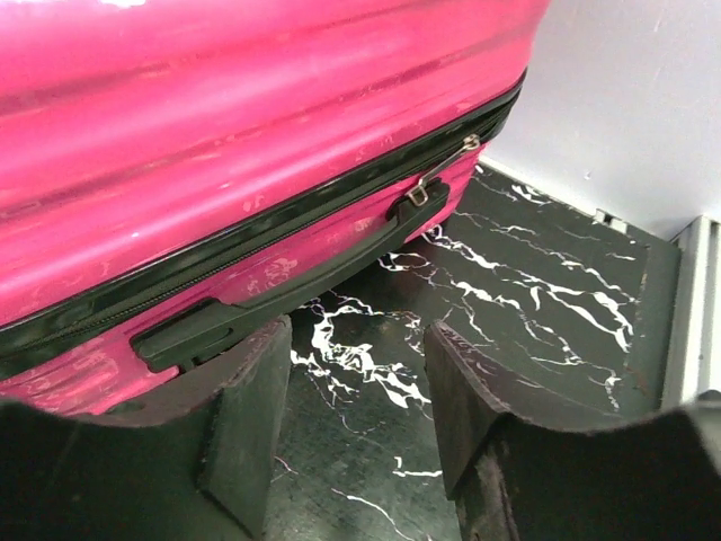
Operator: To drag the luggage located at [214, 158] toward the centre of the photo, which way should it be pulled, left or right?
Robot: Right
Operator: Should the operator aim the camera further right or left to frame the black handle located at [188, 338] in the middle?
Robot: Left
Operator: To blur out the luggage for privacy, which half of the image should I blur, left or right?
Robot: Left
